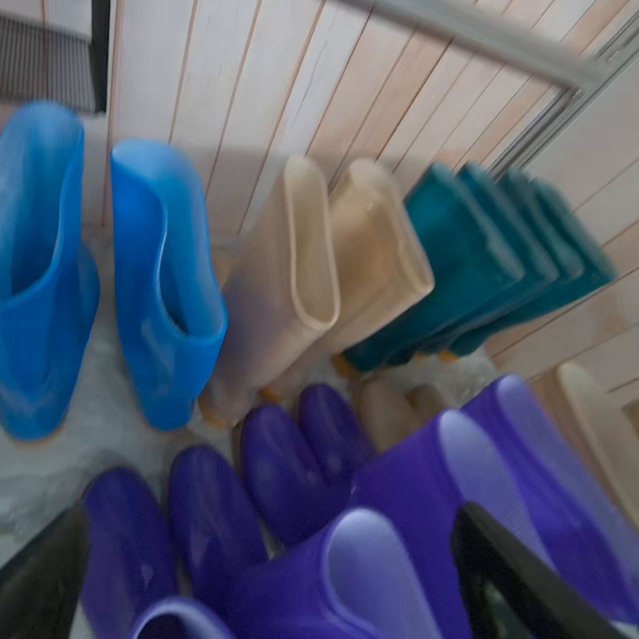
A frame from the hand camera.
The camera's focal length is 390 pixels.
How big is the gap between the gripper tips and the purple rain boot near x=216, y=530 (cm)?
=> Approximately 30.9 centimeters.
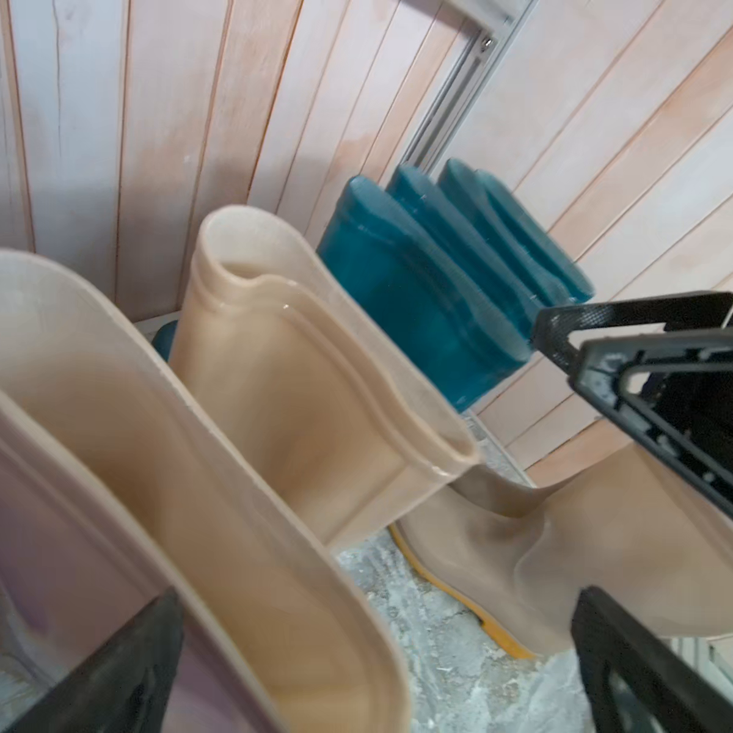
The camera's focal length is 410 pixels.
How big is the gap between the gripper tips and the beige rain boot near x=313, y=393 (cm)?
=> Approximately 10.3 centimeters.
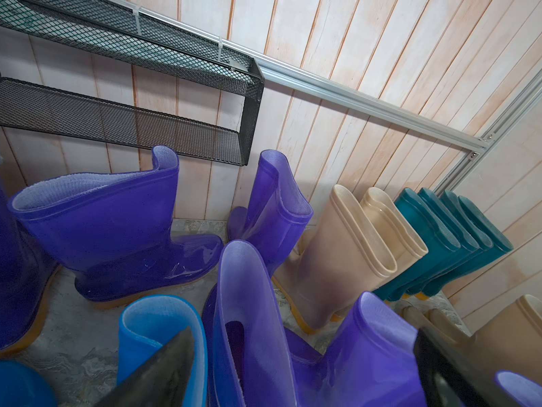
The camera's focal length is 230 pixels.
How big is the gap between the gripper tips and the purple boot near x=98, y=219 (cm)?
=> Approximately 27.8 centimeters.
